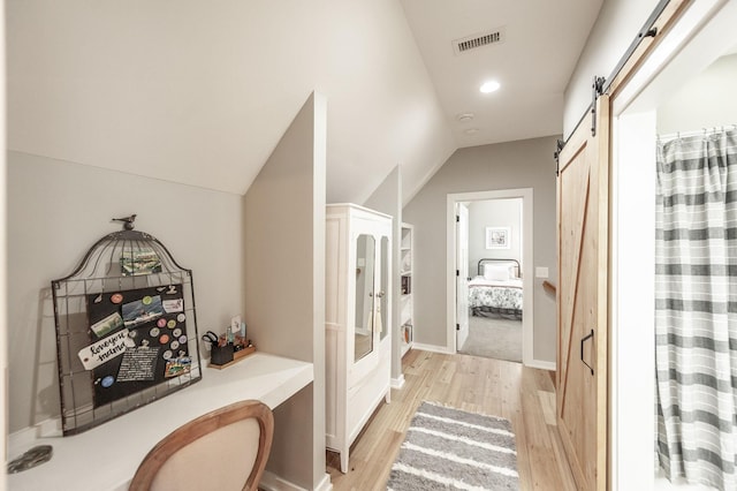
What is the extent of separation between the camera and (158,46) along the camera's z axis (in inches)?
39.6

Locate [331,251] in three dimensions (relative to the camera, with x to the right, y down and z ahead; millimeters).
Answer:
(-235, 40, 1789)

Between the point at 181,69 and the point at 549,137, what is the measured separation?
3580mm

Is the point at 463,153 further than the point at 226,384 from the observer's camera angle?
Yes

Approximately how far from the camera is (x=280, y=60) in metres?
1.31

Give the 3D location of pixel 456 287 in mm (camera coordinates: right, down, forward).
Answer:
(1140, 544, 3686)

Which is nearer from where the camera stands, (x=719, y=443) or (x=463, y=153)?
(x=719, y=443)

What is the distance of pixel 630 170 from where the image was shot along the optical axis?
4.18 ft

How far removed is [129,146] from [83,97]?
0.23 meters

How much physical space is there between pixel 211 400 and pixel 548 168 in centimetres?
375

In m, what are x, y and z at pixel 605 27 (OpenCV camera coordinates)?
(1.24, -1.14, 1.49)

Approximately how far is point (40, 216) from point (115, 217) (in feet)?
0.76

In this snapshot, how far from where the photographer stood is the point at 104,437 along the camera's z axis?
1.00 metres

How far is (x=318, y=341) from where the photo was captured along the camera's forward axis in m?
1.57

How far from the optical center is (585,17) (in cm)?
163

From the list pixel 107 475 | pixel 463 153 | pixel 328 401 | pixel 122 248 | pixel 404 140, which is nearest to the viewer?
pixel 107 475

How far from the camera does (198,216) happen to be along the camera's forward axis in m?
1.55

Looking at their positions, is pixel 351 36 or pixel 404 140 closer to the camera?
pixel 351 36

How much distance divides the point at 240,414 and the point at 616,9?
2321 millimetres

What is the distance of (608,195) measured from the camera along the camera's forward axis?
1326 millimetres

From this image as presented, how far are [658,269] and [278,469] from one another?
233 centimetres

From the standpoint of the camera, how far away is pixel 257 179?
1.71 metres

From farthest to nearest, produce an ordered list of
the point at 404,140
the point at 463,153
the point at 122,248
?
the point at 463,153
the point at 404,140
the point at 122,248
